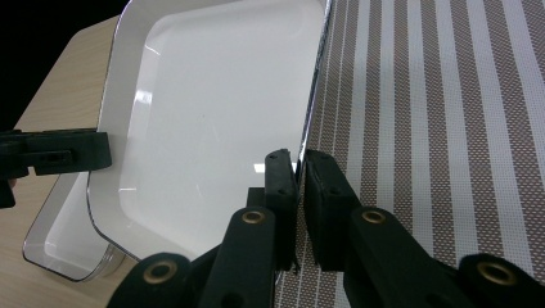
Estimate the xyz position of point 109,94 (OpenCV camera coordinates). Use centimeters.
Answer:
(-11.0, -4.0, 18.8)

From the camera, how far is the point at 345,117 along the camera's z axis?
23.8cm

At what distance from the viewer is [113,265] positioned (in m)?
0.263

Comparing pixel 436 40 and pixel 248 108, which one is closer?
pixel 248 108

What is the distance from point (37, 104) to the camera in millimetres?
551

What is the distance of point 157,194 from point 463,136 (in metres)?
0.206

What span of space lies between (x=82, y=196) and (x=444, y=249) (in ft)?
1.247

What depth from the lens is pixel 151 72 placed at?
7.77 inches

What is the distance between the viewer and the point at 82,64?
541 millimetres

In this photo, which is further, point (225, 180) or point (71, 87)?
point (71, 87)

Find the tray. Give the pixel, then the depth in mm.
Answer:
(212, 116), 167 mm

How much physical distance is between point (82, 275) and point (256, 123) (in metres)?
0.263

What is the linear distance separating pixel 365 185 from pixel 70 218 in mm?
342

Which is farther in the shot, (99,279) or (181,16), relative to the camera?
(99,279)

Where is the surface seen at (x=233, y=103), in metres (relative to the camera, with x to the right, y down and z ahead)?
(-0.022, -0.029, 0.162)

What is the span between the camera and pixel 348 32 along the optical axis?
279 mm

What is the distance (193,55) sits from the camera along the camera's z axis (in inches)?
7.22

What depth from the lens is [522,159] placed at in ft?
0.560
